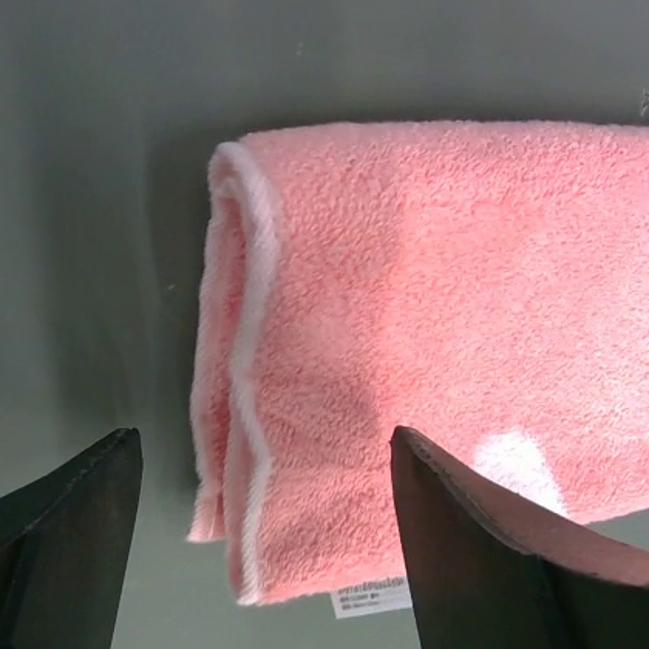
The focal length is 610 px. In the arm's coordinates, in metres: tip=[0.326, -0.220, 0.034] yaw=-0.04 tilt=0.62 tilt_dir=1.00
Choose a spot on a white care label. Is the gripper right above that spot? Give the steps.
White care label: pixel (373, 597)
Spot straight below the gripper: (263, 443)
Offset right in the image ≈ 0.039 m
Offset up in the image ≈ -0.065 m
Image right, in the arm's axes = (cos(yaw), sin(yaw)) = (cos(-0.04), sin(-0.04)) = (0.999, -0.040)
Image up, in the arm's axes = (-sin(yaw), cos(yaw)) = (0.040, 0.999)
Move = offset right × image right + offset up × image up = 0.039 × (0.999, -0.040) + (-0.065) × (0.040, 0.999) = (0.036, -0.066) m
New position = tip + move = (0.326, -0.220) + (0.036, -0.066) = (0.362, -0.286) m
Distance to move = √(0.036² + (-0.066)²) = 0.075 m
Lined up (within 0.02 m)? 0.075 ≥ 0.02, so no
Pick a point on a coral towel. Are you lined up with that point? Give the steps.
Coral towel: pixel (521, 291)
Spot straight below the gripper: (263, 443)
Offset right in the image ≈ 0.065 m
Offset up in the image ≈ 0.036 m
Image right, in the arm's axes = (cos(yaw), sin(yaw)) = (cos(-0.04), sin(-0.04)) = (0.999, -0.040)
Image up, in the arm's axes = (-sin(yaw), cos(yaw)) = (0.040, 0.999)
Move = offset right × image right + offset up × image up = 0.065 × (0.999, -0.040) + 0.036 × (0.040, 0.999) = (0.066, 0.033) m
New position = tip + move = (0.326, -0.220) + (0.066, 0.033) = (0.392, -0.187) m
Distance to move = √(0.066² + 0.033²) = 0.074 m
Lined up (within 0.02 m)? 0.074 ≥ 0.02, so no
